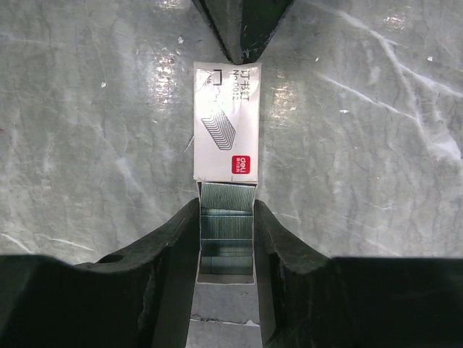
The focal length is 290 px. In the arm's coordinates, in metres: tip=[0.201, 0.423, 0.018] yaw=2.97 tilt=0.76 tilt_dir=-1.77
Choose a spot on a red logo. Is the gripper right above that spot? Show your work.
Red logo: at (240, 162)
Going straight down, the gripper lands at: (226, 207)
Error right in the picture ≈ 0.007 m
Error up in the picture ≈ 0.025 m
Picture right, in the arm's axes = (cos(yaw), sin(yaw)) = (cos(2.97), sin(2.97)) = (-0.985, 0.171)
Picture up, in the arm's axes = (-sin(yaw), cos(yaw)) = (-0.171, -0.985)
Move = error right · picture right + error up · picture up = 0.007 · (-0.985, 0.171) + 0.025 · (-0.171, -0.985) = (-0.011, -0.023) m
Goal = tip + move = (0.201, 0.423) + (-0.011, -0.023) = (0.190, 0.400) m
Distance to move = √((-0.011)² + (-0.023)²) = 0.025 m
Lined up (within 0.02 m)? 0.025 ≥ 0.02, so no
